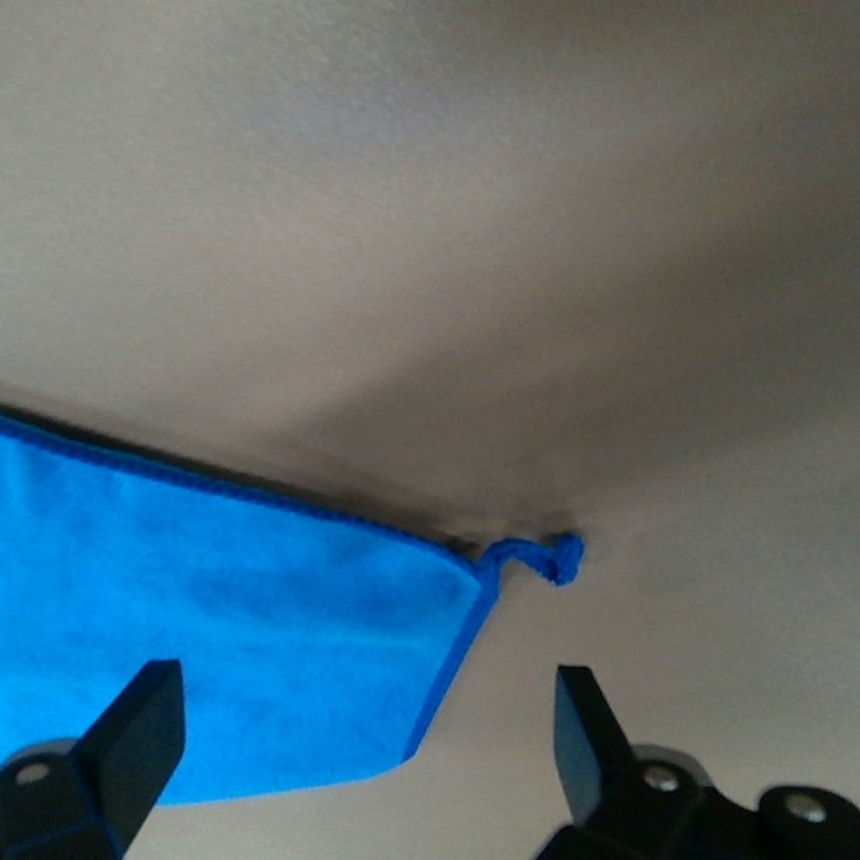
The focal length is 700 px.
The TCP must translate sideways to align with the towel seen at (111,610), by 9.5 centimeters to the left.
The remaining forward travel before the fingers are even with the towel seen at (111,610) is 7.5 centimeters.
